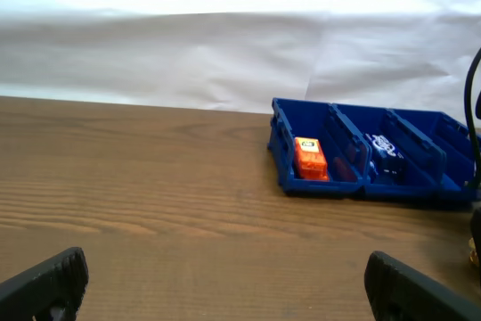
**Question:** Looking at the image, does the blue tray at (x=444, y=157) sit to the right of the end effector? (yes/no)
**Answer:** Yes.

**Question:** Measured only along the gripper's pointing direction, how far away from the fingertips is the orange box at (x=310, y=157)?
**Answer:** About 294 mm.

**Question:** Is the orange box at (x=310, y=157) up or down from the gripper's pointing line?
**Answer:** You'd move down.

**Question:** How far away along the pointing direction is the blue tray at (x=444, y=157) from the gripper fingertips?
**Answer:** Looks like 274 mm.

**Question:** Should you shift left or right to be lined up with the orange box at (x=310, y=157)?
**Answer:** My answer: right.

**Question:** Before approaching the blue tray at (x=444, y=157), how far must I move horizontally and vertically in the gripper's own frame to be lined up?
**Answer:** Move 268 mm right and 83 mm down.

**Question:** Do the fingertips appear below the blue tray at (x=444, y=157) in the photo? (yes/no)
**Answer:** Yes.

